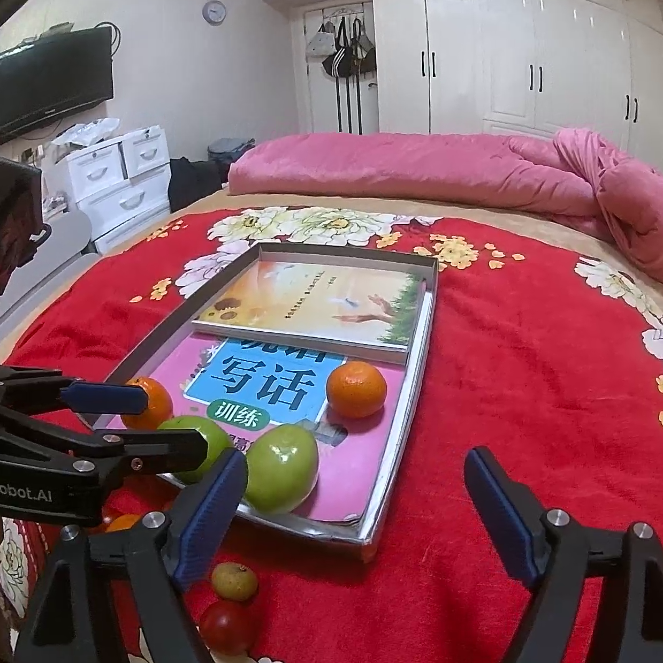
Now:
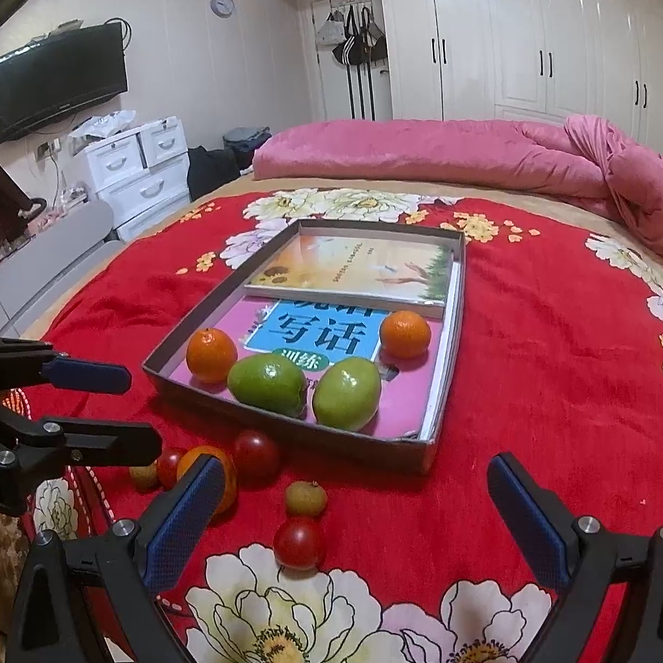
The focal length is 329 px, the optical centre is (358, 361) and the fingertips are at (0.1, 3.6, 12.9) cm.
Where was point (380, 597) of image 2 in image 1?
out of view
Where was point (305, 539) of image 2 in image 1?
[230, 626]
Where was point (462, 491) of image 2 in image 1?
[408, 583]
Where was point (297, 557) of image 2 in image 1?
[223, 643]
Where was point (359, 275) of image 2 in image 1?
[315, 310]
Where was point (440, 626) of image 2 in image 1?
out of view
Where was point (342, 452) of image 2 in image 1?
[273, 534]
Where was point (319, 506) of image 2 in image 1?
[246, 592]
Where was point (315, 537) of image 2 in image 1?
[242, 624]
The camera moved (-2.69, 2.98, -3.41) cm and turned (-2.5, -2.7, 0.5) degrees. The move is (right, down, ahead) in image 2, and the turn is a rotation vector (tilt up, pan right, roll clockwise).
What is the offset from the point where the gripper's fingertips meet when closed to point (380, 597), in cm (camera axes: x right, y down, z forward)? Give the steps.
Same point in image 1: out of view, so can't triangulate
Estimated depth ≈ 13.3 cm
Right of the camera ≈ 1.1 cm
Down from the camera ≈ 11.8 cm
From the fingertips = (right, down, depth) - fingertips = (1.1, 11.8, 13.3) - (0.1, 3.6, 12.9) = (1.0, 8.2, 0.4) cm
Would the fingertips close on that exact spot? no
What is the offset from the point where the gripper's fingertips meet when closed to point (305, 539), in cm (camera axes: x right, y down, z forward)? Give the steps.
Same point in image 1: (230, 626)
Lens distortion: too large to triangulate
Estimated depth ≈ 14.9 cm
Right of the camera ≈ -2.7 cm
Down from the camera ≈ 9.1 cm
From the fingertips = (right, down, depth) - fingertips = (-2.7, 9.1, 14.9) - (0.1, 3.6, 12.9) = (-2.8, 5.5, 2.0) cm
Would the fingertips close on that exact spot? no
